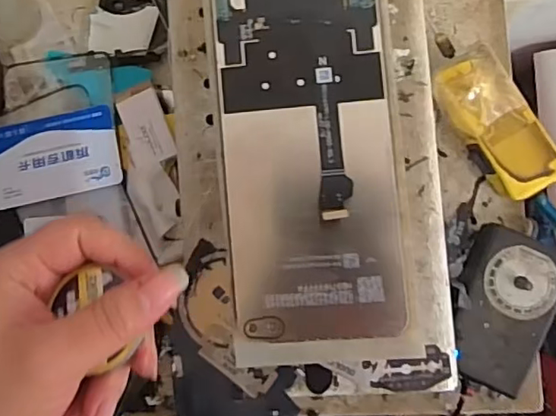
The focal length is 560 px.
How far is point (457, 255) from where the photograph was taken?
0.36 m

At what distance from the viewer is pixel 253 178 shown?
24.0 cm

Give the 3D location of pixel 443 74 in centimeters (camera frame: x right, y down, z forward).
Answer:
(9.8, -8.0, 33.7)

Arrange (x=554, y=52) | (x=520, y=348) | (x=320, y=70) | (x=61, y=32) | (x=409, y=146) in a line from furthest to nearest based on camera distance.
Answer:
(x=554, y=52), (x=61, y=32), (x=520, y=348), (x=409, y=146), (x=320, y=70)

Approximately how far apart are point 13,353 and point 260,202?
0.378 ft

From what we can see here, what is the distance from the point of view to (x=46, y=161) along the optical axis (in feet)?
1.14

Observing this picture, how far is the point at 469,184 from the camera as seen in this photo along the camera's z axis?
0.37 metres

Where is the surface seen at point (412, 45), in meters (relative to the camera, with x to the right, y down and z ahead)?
(0.069, -0.085, 0.292)

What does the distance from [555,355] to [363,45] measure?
97.5cm

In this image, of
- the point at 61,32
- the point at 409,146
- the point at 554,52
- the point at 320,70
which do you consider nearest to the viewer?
the point at 320,70

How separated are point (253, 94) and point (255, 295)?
0.09m

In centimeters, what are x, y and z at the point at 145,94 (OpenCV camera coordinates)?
(-8.4, -7.2, 34.6)

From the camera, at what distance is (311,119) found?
23.8cm

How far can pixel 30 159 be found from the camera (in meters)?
0.35

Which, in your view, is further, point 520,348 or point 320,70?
point 520,348

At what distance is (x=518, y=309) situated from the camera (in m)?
0.34

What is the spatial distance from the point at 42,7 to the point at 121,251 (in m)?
0.22

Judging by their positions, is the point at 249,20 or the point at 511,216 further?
the point at 511,216

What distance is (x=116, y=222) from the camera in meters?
0.35

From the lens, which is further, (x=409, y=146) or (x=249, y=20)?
(x=409, y=146)

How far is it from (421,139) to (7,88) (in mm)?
262

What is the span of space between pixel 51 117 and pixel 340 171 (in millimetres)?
212

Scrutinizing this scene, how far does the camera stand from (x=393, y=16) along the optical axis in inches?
11.41
